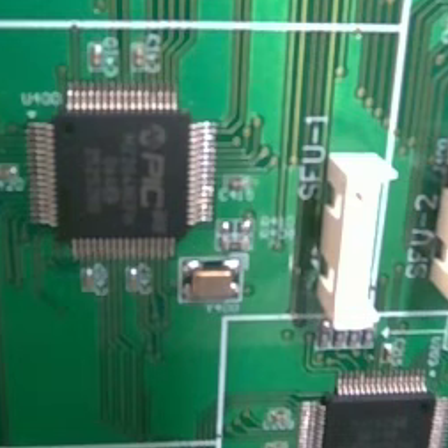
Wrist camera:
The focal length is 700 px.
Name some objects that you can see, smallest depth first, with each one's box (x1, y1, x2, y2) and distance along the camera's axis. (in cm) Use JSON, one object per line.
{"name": "white plastic connector", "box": [317, 152, 397, 331], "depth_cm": 5.0}
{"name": "black square microchip", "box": [55, 110, 191, 241], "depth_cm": 5.1}

